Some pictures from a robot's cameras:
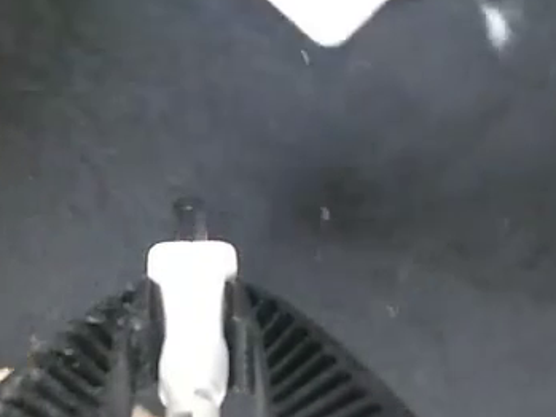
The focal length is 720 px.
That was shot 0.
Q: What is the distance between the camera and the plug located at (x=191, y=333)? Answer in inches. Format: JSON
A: {"estimate_in": 4.9}
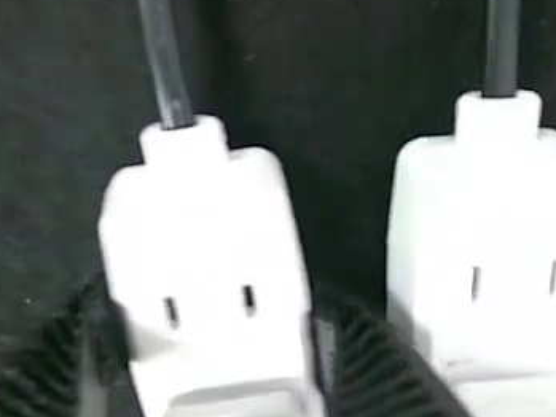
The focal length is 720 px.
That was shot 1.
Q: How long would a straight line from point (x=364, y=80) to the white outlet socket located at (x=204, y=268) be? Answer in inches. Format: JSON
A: {"estimate_in": 1.7}
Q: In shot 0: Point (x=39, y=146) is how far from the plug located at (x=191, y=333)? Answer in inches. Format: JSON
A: {"estimate_in": 2.3}
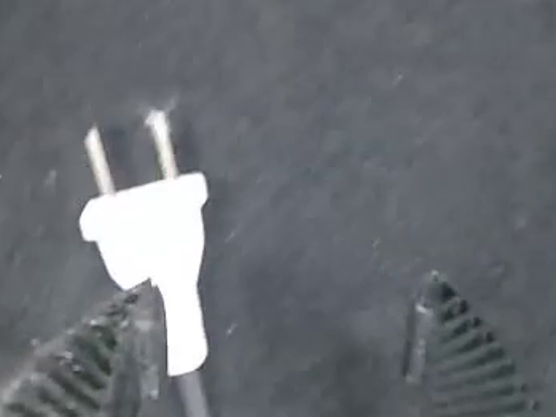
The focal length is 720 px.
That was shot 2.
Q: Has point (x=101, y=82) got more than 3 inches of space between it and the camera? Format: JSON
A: {"estimate": true}
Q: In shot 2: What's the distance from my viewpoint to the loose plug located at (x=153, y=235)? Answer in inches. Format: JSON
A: {"estimate_in": 5.7}
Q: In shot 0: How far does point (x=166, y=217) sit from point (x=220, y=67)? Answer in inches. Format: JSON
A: {"estimate_in": 1.6}
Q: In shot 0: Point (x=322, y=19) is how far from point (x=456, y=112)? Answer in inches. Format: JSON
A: {"estimate_in": 1.3}
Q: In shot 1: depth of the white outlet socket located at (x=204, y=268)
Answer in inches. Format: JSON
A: {"estimate_in": 4.4}
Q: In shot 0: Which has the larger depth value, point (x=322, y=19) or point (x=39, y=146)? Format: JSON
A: {"estimate": "point (x=39, y=146)"}
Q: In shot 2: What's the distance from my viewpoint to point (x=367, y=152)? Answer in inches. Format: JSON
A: {"estimate_in": 6.0}
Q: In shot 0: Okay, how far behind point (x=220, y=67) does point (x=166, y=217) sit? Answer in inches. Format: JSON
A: {"estimate_in": 1.0}
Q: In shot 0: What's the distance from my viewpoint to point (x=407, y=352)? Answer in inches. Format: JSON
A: {"estimate_in": 7.3}
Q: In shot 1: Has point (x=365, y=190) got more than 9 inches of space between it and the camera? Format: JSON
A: {"estimate": false}
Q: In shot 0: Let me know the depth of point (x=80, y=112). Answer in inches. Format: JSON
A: {"estimate_in": 5.8}
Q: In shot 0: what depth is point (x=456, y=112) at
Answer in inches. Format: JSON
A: {"estimate_in": 5.6}
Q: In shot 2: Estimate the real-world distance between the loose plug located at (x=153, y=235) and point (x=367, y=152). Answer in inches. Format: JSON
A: {"estimate_in": 1.9}
